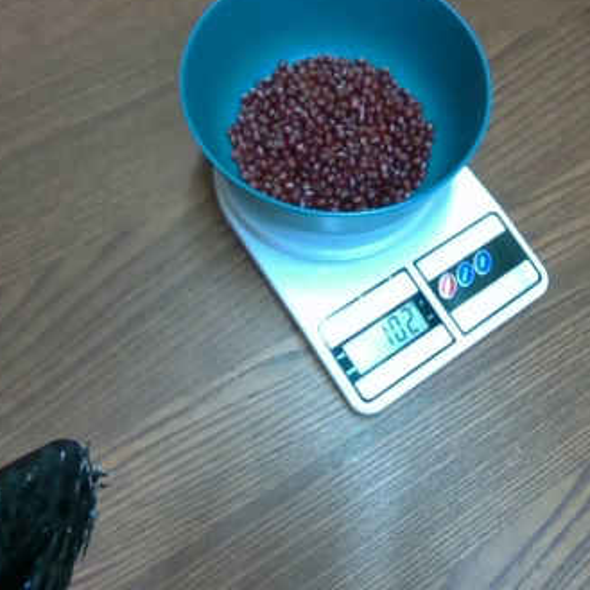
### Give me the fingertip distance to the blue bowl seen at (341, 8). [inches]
The gap is 13.0 inches.

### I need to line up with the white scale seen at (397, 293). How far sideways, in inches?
From here, 0.5 inches to the right.

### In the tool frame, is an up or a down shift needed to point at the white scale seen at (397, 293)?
It's down.

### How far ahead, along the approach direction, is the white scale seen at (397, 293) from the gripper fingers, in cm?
24.3 centimeters from the fingertips.

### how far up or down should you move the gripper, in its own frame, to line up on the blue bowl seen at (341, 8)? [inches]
It's 2.3 inches up.

